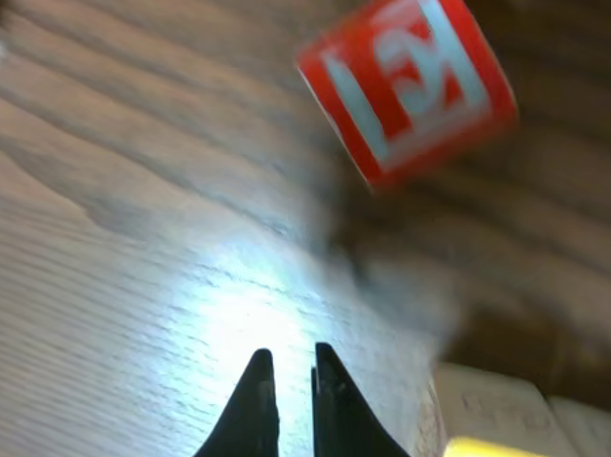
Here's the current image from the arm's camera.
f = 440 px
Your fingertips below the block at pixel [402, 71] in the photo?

Yes.

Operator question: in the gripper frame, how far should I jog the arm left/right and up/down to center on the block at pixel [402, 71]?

2.2cm right / 6.3cm up.

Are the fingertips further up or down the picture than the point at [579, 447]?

Up.

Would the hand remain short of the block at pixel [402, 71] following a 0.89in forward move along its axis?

No.

